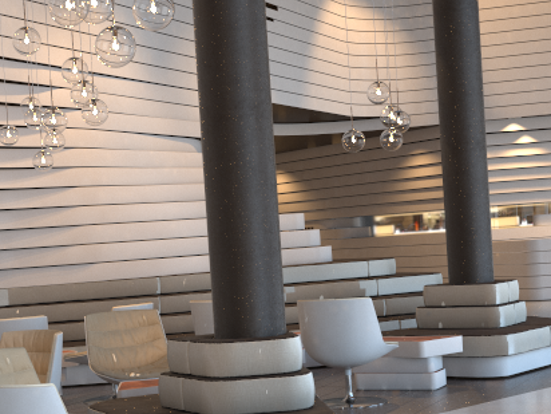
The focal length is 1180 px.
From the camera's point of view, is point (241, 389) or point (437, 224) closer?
point (241, 389)

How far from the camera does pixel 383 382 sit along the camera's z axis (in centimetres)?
896

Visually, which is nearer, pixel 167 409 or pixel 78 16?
pixel 78 16

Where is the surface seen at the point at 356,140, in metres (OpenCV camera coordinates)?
(0.58, -0.48, 8.80)

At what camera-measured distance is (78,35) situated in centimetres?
1102

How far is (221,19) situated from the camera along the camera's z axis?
19.6 feet

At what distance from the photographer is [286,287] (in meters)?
11.4

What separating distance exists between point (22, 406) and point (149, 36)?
861 cm

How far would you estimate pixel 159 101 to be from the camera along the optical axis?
12.4m

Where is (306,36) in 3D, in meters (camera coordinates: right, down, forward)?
(0.41, -2.28, 16.21)

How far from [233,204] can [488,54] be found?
1254cm

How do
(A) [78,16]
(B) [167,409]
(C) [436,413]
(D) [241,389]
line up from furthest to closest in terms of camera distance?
1. (C) [436,413]
2. (B) [167,409]
3. (D) [241,389]
4. (A) [78,16]

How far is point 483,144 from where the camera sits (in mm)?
10076

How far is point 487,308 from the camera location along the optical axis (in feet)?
31.7

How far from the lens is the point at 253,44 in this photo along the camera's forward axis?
237 inches

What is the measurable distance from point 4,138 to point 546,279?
34.6ft

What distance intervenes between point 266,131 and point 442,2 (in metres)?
4.48

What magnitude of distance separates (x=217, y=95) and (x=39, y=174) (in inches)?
198

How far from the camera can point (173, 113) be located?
12.6 m

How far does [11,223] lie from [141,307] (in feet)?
6.91

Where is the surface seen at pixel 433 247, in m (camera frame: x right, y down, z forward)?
(2.52, 0.66, 19.20)

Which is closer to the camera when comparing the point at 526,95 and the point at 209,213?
the point at 209,213

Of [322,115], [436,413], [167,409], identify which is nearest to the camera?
[167,409]
